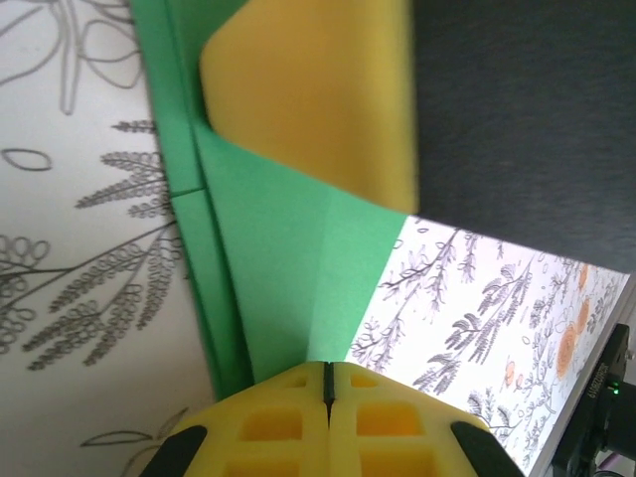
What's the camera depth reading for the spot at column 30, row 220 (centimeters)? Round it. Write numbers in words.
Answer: six centimetres
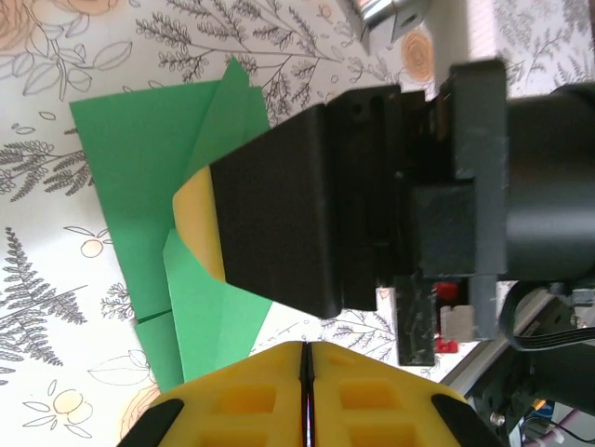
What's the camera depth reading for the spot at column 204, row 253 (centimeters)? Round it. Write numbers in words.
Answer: eleven centimetres
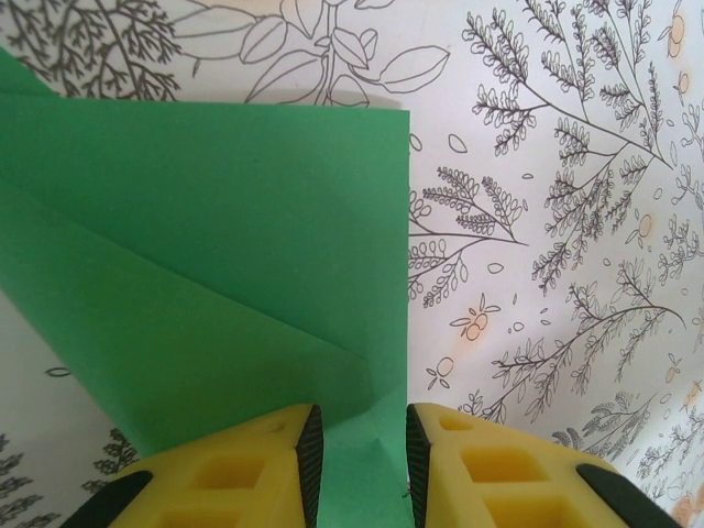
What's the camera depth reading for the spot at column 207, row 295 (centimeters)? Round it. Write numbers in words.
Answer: eight centimetres
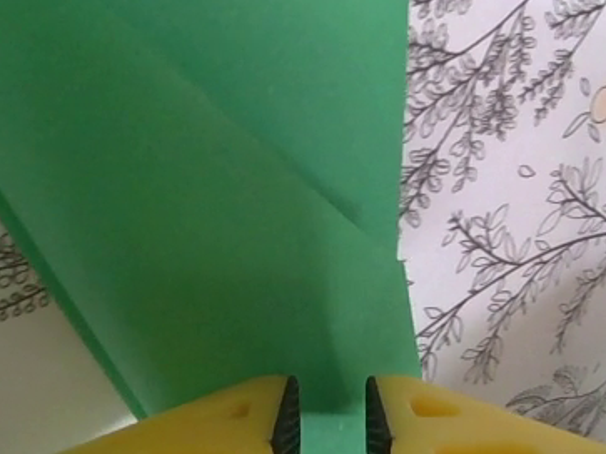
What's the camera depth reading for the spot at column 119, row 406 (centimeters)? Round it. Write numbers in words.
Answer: ten centimetres
